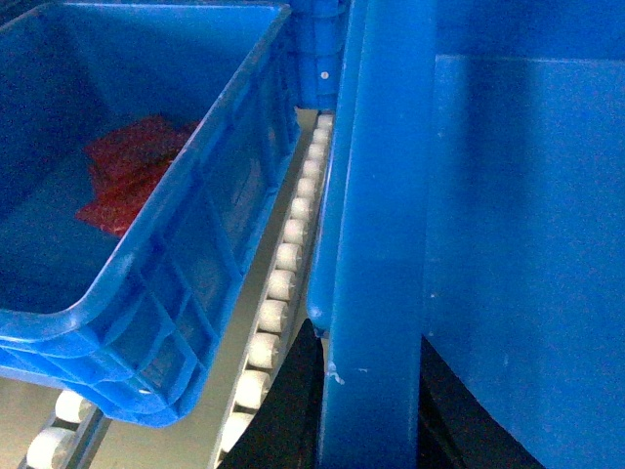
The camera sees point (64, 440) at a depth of 12 in.
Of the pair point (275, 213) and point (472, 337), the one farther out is point (275, 213).
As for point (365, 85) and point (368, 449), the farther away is point (365, 85).
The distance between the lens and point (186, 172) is 10 in.
